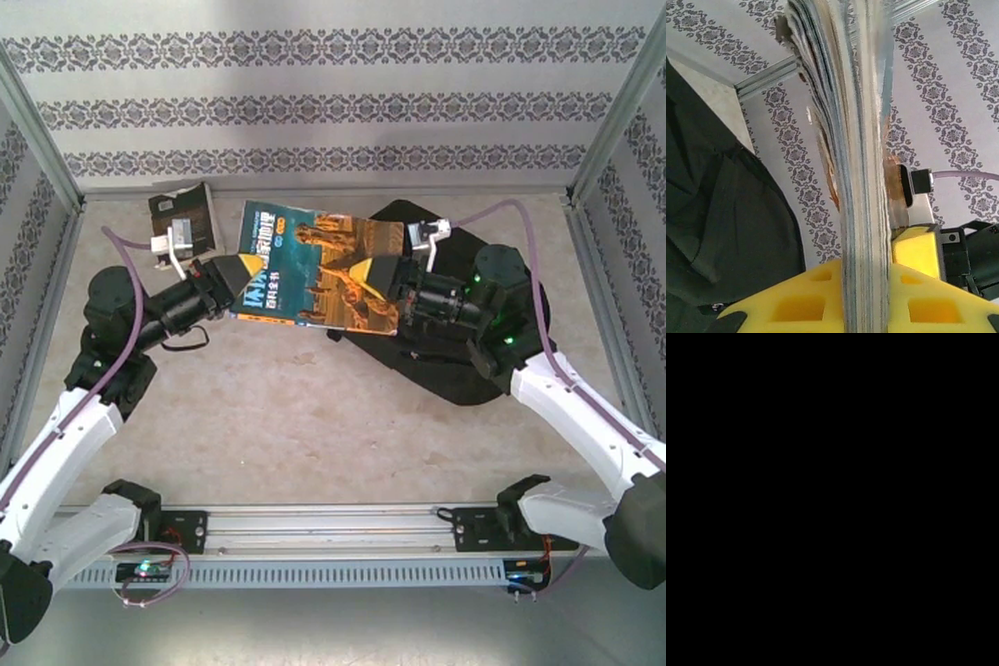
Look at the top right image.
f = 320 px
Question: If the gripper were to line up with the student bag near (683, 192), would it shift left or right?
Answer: Left.

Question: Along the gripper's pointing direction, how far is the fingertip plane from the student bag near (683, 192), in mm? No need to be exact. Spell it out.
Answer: Two hundred forty-seven millimetres.

